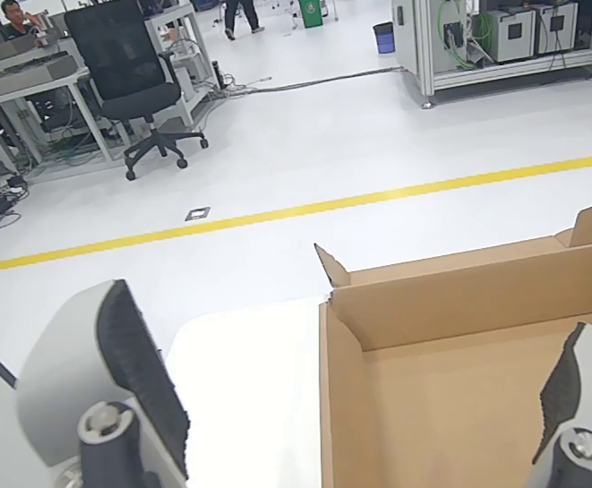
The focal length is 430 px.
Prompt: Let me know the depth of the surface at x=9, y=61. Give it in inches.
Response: 144.5 inches

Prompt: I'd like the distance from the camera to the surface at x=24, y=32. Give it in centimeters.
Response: 400.3 centimeters

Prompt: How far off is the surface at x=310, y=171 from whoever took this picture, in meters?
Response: 2.582 meters

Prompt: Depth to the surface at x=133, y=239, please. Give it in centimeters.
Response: 240.9 centimeters

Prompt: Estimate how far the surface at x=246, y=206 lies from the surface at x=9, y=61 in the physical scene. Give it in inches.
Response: 103.8 inches

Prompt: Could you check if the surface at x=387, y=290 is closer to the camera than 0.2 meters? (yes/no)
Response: No

